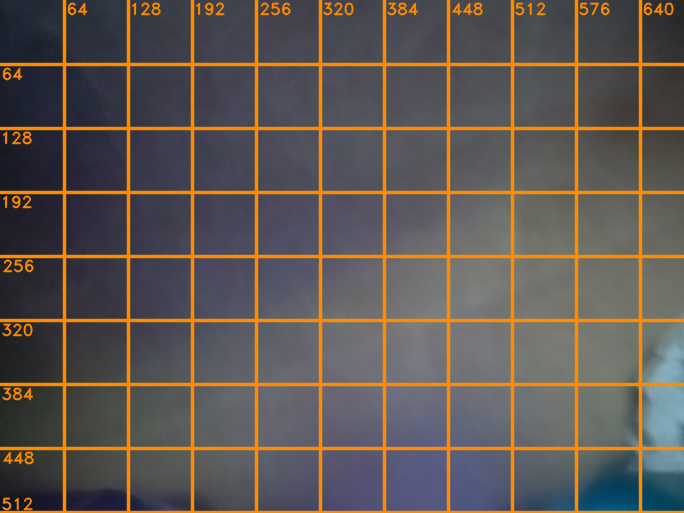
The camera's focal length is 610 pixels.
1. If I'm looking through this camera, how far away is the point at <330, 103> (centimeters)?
Maybe 7.3 cm.
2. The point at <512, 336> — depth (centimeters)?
Close to 8.3 cm.
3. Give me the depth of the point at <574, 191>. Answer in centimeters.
8.6 cm from the camera.
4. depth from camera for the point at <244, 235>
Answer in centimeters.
Close to 7.6 cm.
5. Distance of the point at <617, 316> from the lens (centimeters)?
Roughly 8.5 cm.
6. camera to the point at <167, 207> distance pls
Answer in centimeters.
7.1 cm or so.
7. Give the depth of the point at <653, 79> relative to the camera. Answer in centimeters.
That's 8.6 cm.
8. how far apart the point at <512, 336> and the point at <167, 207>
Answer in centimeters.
Approximately 4.8 cm.
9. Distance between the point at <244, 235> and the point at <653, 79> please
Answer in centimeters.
I get 6.1 cm.
